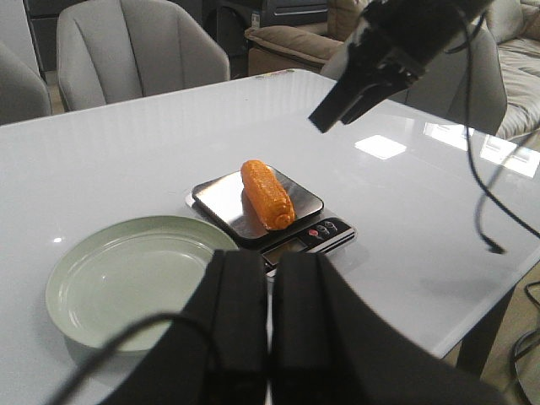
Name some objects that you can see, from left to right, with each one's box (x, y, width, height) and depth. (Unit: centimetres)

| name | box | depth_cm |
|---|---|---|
| gray upholstered chair | [0, 42, 51, 83] | 98.1 |
| light green plate | [46, 216, 191, 136] | 46.3 |
| gray upholstered chair | [57, 0, 173, 111] | 116.5 |
| black digital kitchen scale | [192, 166, 164, 106] | 54.4 |
| orange carrot | [240, 160, 55, 70] | 47.3 |
| brown cushion | [246, 25, 96, 39] | 177.7 |

